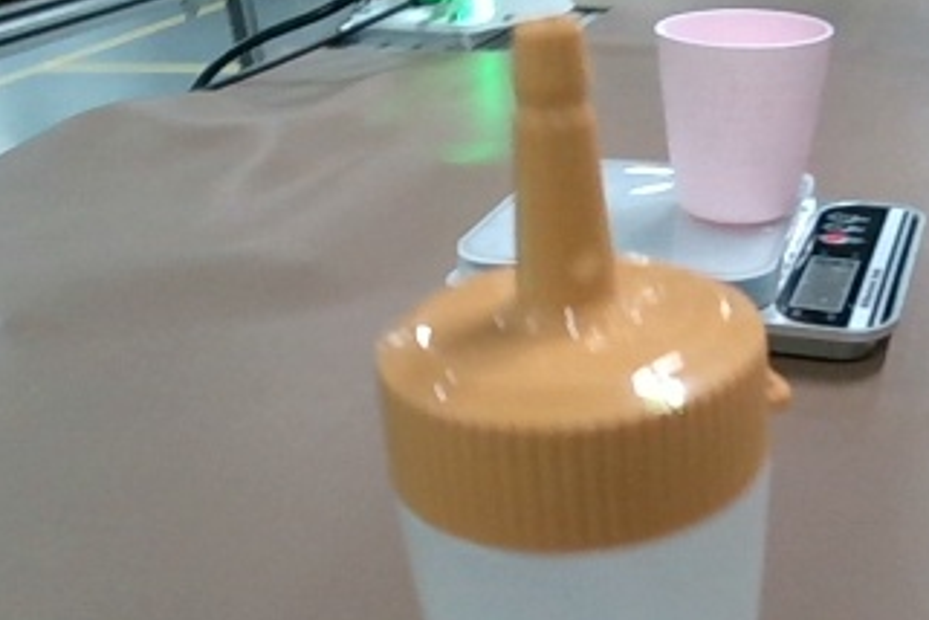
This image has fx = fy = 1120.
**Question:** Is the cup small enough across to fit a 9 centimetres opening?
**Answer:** Yes

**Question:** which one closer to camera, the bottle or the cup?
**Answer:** The bottle

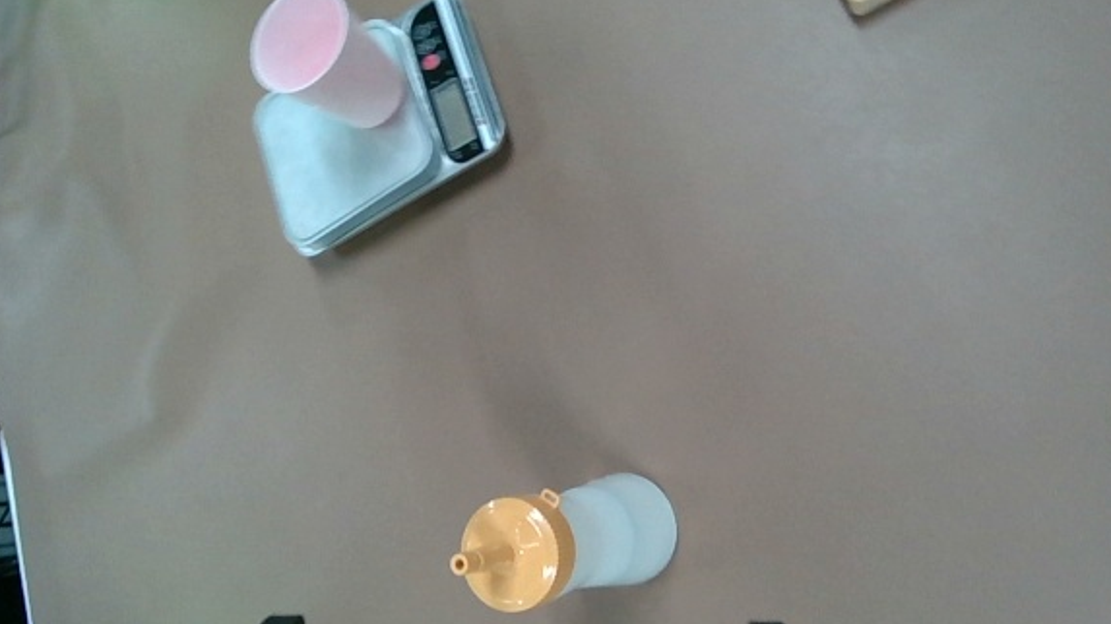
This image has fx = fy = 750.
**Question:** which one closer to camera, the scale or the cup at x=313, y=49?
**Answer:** The cup

